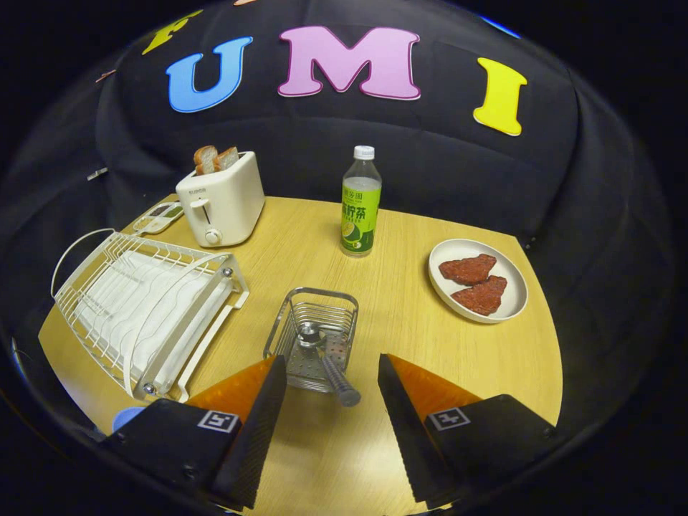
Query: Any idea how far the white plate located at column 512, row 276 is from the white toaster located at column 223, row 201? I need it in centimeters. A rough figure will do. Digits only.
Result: 54
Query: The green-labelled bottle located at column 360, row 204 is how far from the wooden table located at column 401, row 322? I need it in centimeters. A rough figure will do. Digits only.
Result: 20
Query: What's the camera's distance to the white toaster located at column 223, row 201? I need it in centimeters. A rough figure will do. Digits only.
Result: 35
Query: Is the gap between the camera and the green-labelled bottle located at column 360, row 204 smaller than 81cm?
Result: yep
